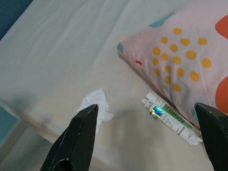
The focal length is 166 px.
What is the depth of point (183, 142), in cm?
31.1
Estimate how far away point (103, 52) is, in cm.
45.7
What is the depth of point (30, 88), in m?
0.454
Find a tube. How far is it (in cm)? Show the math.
Pixel: (172, 117)
Opposite edges: (145, 96), (199, 143)
Size in the image = √((199 - 145)² + (143 - 96)²) = 72 px
Actual size ≈ 13.9 cm
Depth = focal length × actual size / size in the image = 166 × 13.9 / 72 = 32.0 cm
